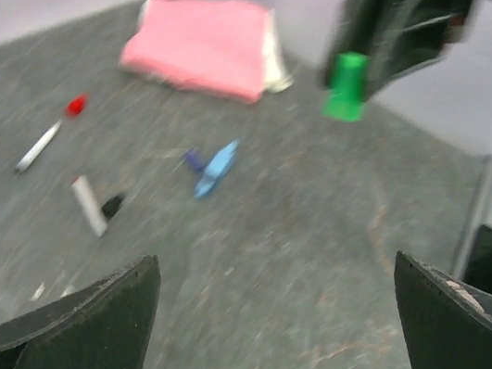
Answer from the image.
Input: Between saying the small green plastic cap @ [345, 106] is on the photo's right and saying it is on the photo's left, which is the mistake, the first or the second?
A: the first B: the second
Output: B
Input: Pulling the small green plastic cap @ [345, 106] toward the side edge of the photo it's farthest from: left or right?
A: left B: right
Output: A
